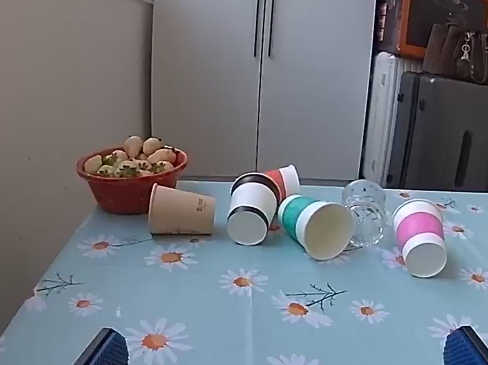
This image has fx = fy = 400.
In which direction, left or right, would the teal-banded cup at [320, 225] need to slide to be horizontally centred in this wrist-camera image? left
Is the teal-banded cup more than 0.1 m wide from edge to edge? no
